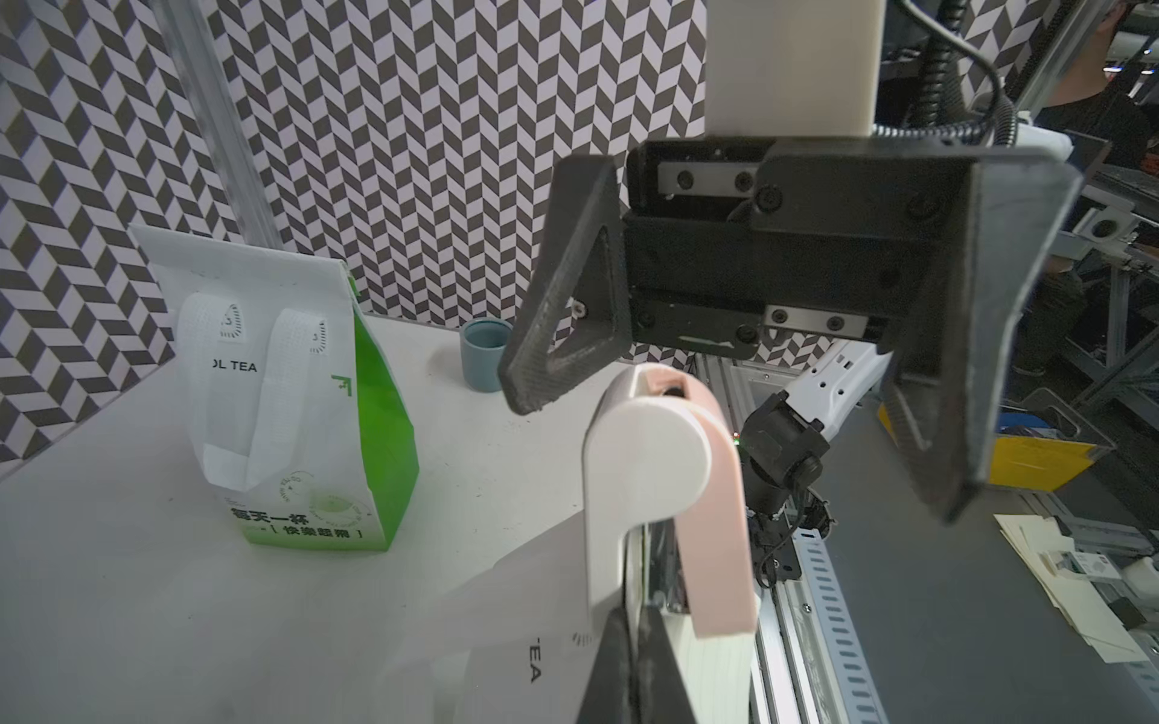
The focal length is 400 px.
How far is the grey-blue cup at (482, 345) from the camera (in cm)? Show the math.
Physical size ≈ 9.9 cm
Endpoints: (474, 390), (488, 317)
Apparent size = √((488 − 474)² + (390 − 317)²) = 74 px
Distance = focal length × physical size ÷ apparent size = 400 × 9.9 ÷ 74 = 53.5 cm
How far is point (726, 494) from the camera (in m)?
0.097
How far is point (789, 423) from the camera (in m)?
0.422
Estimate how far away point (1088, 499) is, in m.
0.648
